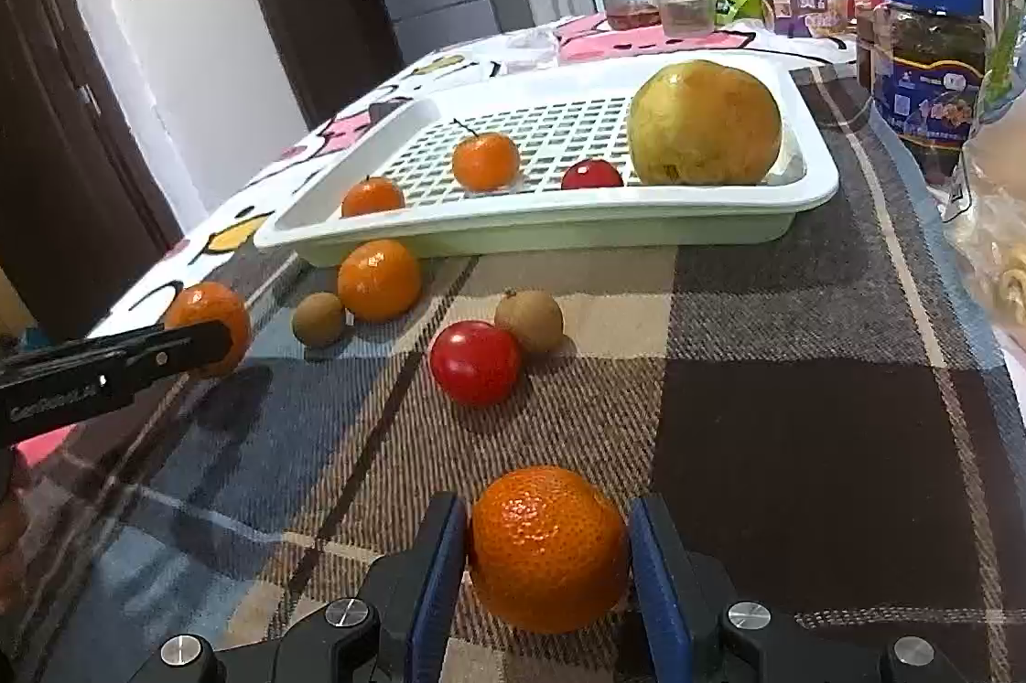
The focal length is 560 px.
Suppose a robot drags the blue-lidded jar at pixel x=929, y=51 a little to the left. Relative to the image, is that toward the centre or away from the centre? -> toward the centre
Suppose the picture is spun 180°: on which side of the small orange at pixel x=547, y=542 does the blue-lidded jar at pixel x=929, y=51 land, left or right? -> left
